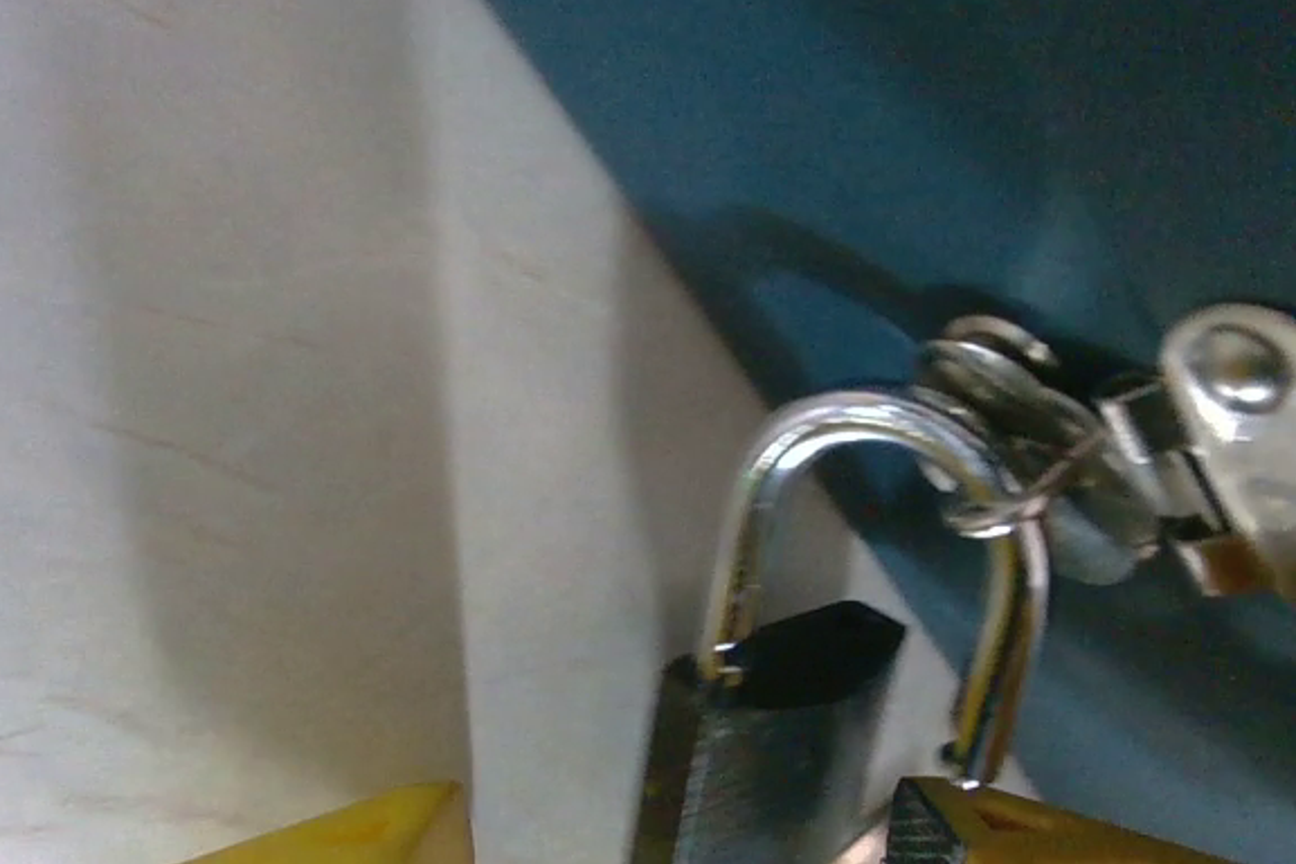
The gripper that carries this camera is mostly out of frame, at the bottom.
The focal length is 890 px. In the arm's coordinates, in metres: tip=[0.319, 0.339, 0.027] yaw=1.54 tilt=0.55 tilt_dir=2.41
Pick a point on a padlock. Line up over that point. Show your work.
Padlock: pixel (754, 806)
Going straight down, the gripper lands at: (683, 831)
Gap right in the image ~ 0.004 m
Gap up in the image ~ 0.006 m
Image right, in the arm's axes = (cos(yaw), sin(yaw)) = (cos(1.54), sin(1.54)) = (0.031, 1.000)
Image up, in the arm's axes = (-sin(yaw), cos(yaw)) = (-1.000, 0.031)
Move = gap right * image right + gap up * image up = 0.004 * (0.031, 1.000) + 0.006 * (-1.000, 0.031) = (-0.006, 0.004) m
Target = tip + move = (0.319, 0.339) + (-0.006, 0.004) = (0.313, 0.343) m
Distance to move = sqrt((-0.006)**2 + 0.004**2) = 0.007 m
Lined up before moving (within 0.02 m)? 0.007 < 0.02, so yes
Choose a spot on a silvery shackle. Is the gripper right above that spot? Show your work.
Silvery shackle: pixel (860, 417)
Going straight down, the gripper lands at: (683, 831)
Gap right in the image ~ 0.006 m
Gap up in the image ~ 0.043 m
Image right, in the arm's axes = (cos(yaw), sin(yaw)) = (cos(1.54), sin(1.54)) = (0.031, 1.000)
Image up, in the arm's axes = (-sin(yaw), cos(yaw)) = (-1.000, 0.031)
Move = gap right * image right + gap up * image up = 0.006 * (0.031, 1.000) + 0.043 * (-1.000, 0.031) = (-0.043, 0.007) m
Target = tip + move = (0.319, 0.339) + (-0.043, 0.007) = (0.276, 0.346) m
Distance to move = sqrt((-0.043)**2 + 0.007**2) = 0.044 m
Lined up (within 0.02 m)? 0.044 >= 0.02, so no
